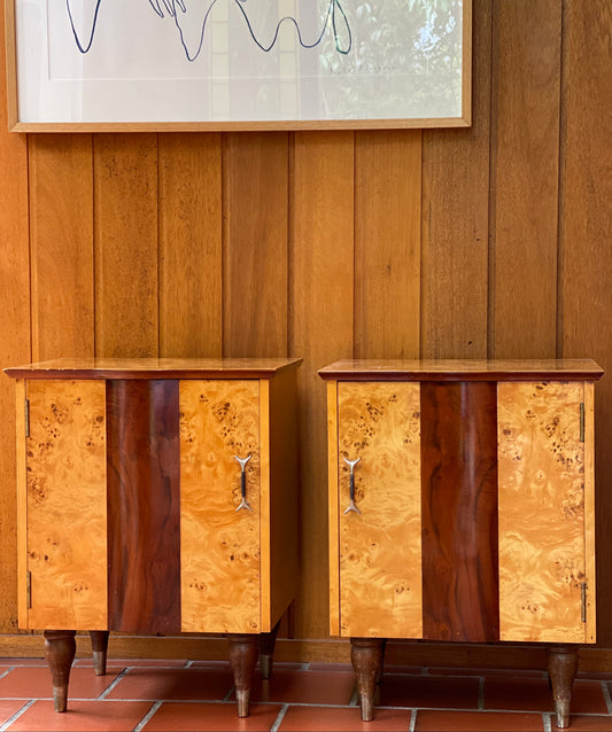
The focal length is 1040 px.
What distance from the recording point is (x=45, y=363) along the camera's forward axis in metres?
2.43

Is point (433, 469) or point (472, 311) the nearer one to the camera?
point (433, 469)

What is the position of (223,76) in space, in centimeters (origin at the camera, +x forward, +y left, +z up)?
(262, 21, 73)

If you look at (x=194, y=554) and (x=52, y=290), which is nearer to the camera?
(x=194, y=554)

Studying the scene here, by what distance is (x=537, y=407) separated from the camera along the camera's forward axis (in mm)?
2154

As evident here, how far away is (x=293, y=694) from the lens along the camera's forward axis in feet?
8.08

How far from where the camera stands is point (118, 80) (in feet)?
8.69

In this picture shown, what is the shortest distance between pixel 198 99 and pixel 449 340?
880 millimetres

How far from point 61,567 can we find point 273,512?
0.48 meters

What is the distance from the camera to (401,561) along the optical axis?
221 centimetres

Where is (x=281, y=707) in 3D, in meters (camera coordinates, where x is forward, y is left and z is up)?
(2.38, 0.06, -0.78)

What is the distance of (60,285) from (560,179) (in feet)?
4.29

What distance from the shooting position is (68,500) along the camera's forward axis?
2287 mm

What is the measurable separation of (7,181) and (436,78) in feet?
3.73

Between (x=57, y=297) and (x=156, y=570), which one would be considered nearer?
(x=156, y=570)

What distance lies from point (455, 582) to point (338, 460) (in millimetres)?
355

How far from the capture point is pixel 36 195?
2.72 metres

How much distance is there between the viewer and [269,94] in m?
2.61

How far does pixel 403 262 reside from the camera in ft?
8.66

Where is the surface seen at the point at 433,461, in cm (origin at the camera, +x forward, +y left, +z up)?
(219, -27, -20)

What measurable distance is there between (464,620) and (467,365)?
55 centimetres
